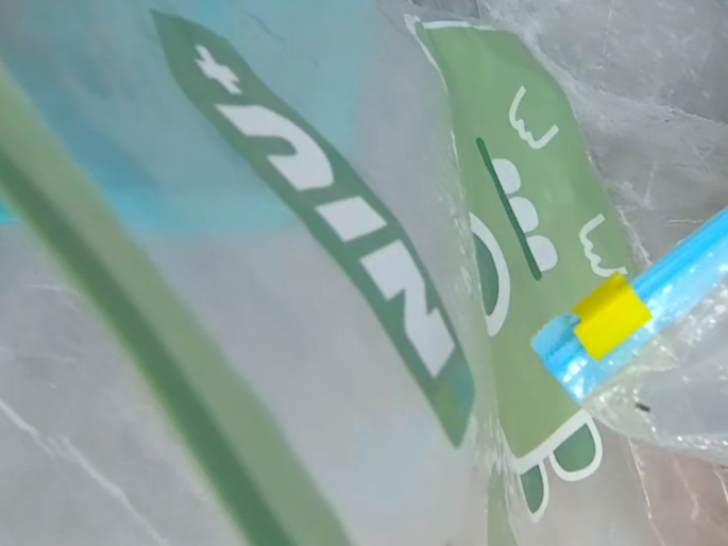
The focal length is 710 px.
Is the spot at column 598, row 116 in excess of 70 cm from the lens? Answer: no
I'm wondering how far the spot at column 708, row 117 is from the spot at column 549, row 491. In centimeters, please. Answer: The direct distance between the spot at column 549, row 491 and the spot at column 708, row 117 works out to 19.5 cm.
How far does the camera sit from the spot at column 637, row 462? In centimeters, please. Answer: Looking through the camera, the spot at column 637, row 462 is about 32.4 cm away.
Is the spot at column 96, row 473 more distant from the camera than 20 cm? Answer: yes
How far into the scene is the spot at column 549, row 491, counting from the camera? In centimeters, please. Answer: The z-distance from the camera to the spot at column 549, row 491 is 32.1 cm.
If I'm looking through this camera, how far away is the spot at column 52, row 531? In centimeters, please. Answer: The distance from the camera to the spot at column 52, row 531 is 32.1 cm.
What is the true 3D distance from the spot at column 218, row 539 to the spot at column 52, row 531? In centimeters, please. Answer: The real-world distance between the spot at column 218, row 539 and the spot at column 52, row 531 is approximately 6.5 cm.
